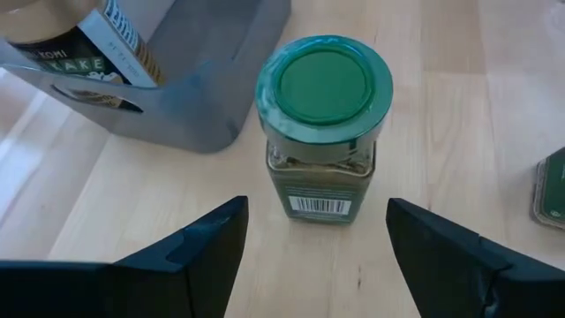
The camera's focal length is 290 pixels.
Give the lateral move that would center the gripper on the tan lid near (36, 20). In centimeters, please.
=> 12.5 centimeters to the left or so.
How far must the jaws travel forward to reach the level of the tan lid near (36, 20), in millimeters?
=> 48 millimeters or so.
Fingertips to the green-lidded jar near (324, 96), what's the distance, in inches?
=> It's 1.8 inches.
